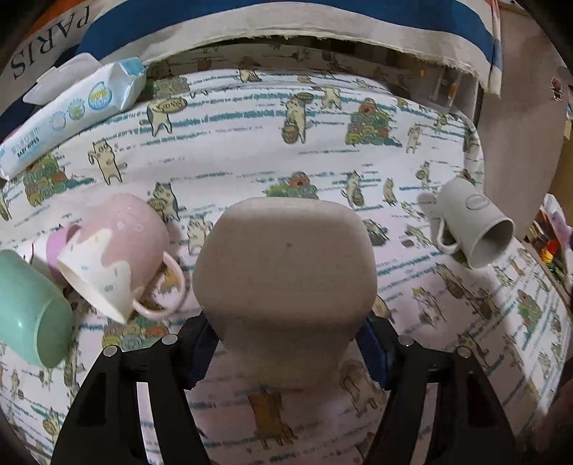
<question>Quick one: depth of the beige-grey cup located at (285,272), in centimetres? Format: JSON</question>
<answer>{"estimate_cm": 7.0}</answer>
<question>In this picture, how far from the camera is the surface at (413,144), in centimetres? Format: JSON</question>
<answer>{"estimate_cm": 27.4}</answer>
<question>is there a pink-and-white mug here
Format: JSON</question>
<answer>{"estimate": true}</answer>
<question>Range to the surface at (338,54), in centimetres? Format: JSON</question>
<answer>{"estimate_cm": 28.8}</answer>
<question>What's the distance to the cat-print tablecloth located at (251,150) from the camera position, in centimetres? Format: JSON</question>
<answer>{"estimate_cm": 20.8}</answer>
